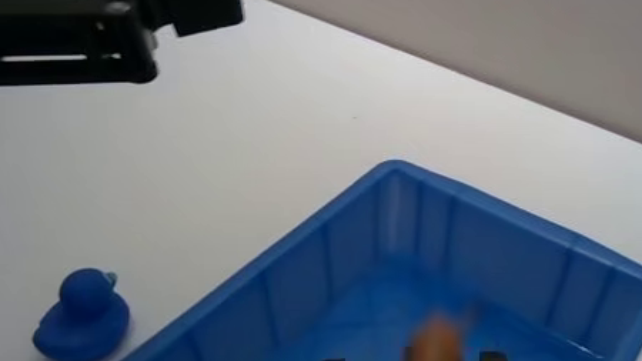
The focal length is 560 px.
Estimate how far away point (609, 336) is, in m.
0.316
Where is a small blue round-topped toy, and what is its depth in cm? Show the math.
Location: (83, 326)
Endpoints: (57, 302), (121, 338)
Size in the image = sqrt((121 - 57)^2 + (338 - 302)^2) = 73 px
Actual size: about 4.2 cm
Distance = focal length * actual size / size in the image = 560 * 4.2 / 73 = 32.2 cm
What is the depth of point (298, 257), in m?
0.303
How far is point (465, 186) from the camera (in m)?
0.335
